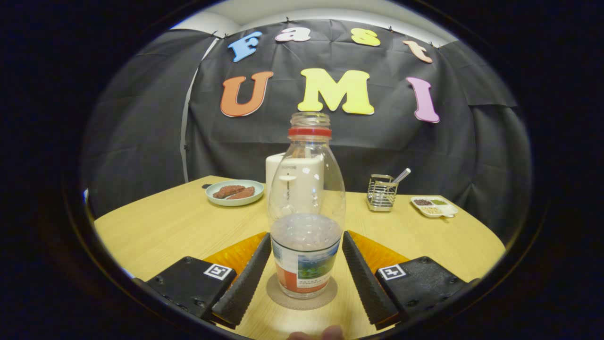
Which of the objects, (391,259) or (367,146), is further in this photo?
(367,146)

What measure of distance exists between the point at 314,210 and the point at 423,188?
28.87 inches

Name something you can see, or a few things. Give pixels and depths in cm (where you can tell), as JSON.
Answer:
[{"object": "wooden table", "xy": [165, 226]}, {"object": "white kettle-like container", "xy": [283, 177], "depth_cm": 11.2}, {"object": "clear plastic bottle", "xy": [306, 208]}, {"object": "round brown coaster", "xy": [303, 303]}, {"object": "small divided dish", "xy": [434, 206], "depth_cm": 36.1}, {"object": "utensil", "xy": [381, 192], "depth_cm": 41.3}]

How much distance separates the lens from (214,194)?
1.515 ft

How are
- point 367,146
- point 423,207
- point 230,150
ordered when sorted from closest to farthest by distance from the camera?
point 423,207, point 367,146, point 230,150

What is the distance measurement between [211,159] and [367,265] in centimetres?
93.4

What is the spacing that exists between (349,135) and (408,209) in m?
0.407

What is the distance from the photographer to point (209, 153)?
77.2 centimetres

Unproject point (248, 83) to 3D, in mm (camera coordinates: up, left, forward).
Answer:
(600, 330, 677)

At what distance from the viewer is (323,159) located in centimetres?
11.1

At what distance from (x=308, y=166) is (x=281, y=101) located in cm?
69.4

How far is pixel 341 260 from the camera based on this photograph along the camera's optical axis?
0.737ft

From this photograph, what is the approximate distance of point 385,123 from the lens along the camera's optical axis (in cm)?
57.5

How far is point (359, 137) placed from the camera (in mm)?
609

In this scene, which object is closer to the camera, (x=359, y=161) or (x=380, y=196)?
(x=380, y=196)

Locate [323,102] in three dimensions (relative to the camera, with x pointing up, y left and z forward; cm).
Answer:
(37.9, -7.7, 62.3)

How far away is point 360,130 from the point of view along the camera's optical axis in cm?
60.4

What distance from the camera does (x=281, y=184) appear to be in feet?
0.371
